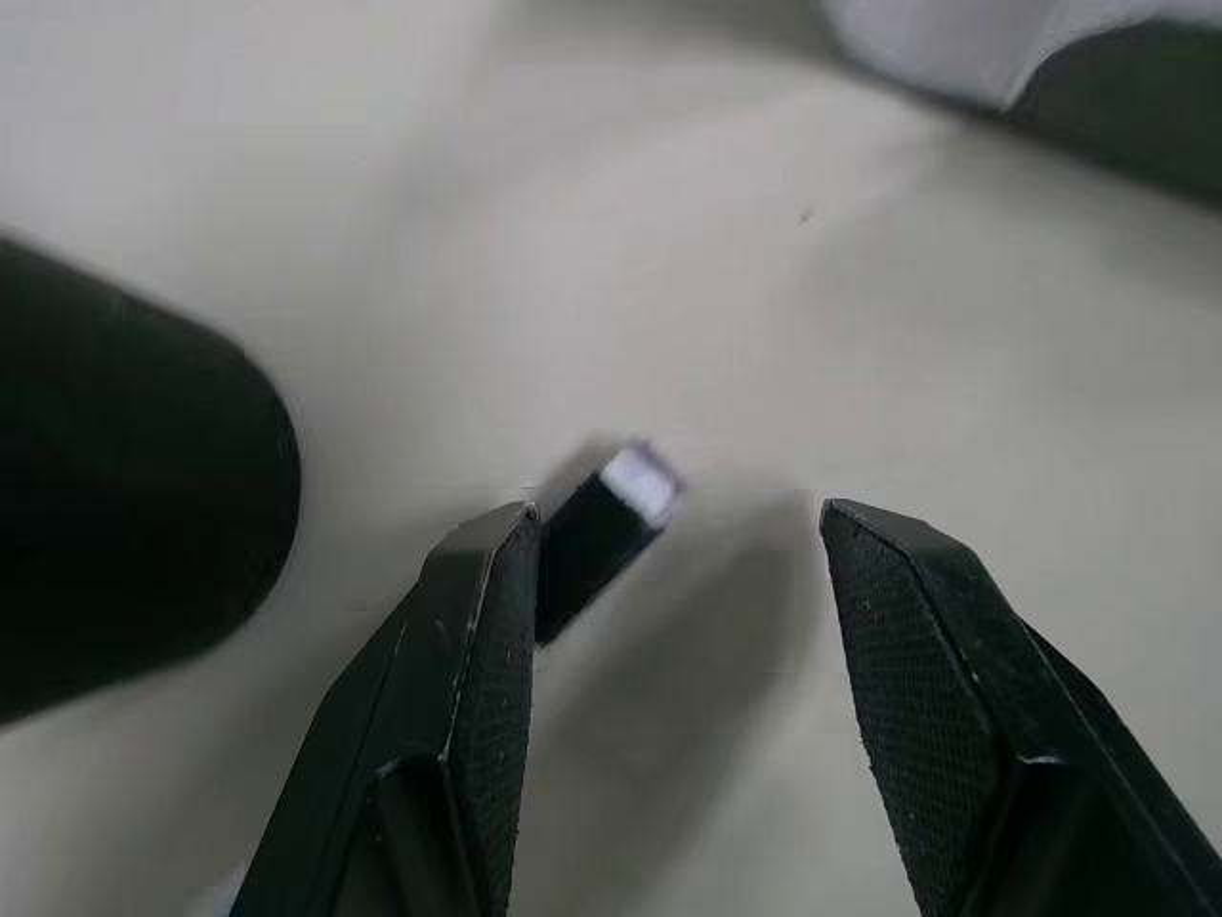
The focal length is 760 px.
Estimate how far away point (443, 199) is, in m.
0.127
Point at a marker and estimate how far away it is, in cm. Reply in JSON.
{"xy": [602, 524], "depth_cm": 10.9}
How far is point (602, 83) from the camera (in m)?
0.125
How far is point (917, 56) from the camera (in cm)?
11.1
